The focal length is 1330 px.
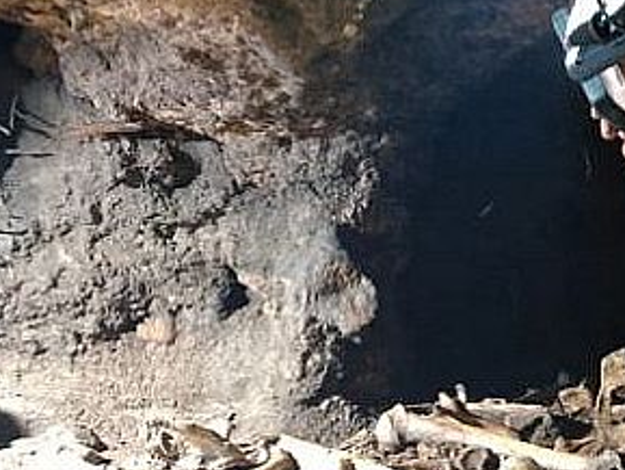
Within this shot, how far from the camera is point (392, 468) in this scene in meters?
4.05

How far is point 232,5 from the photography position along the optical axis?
153 inches

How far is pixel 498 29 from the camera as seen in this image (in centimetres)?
437

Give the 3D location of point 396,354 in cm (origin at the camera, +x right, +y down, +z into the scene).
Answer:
(31, 43, 489)

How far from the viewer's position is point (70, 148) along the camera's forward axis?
16.8ft

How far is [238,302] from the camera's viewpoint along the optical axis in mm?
5067

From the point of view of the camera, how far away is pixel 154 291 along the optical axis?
513cm

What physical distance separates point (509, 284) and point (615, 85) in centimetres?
306

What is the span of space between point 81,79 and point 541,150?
1777mm

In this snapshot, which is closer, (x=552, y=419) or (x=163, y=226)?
(x=552, y=419)

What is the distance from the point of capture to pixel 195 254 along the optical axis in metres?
5.09

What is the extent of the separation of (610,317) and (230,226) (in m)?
1.49

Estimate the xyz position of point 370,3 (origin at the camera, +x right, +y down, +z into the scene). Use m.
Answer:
(0.17, -0.68, 3.89)

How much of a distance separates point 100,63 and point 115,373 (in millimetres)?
1213

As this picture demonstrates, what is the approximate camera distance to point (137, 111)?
474 cm

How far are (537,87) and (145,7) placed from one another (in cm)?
171

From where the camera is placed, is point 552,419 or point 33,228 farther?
point 33,228

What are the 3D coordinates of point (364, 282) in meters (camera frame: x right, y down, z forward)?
(0.19, 0.17, 4.74)

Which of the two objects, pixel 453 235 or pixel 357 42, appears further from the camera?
pixel 453 235

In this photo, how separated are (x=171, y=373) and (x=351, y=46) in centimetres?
158

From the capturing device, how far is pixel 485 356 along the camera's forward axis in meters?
5.10
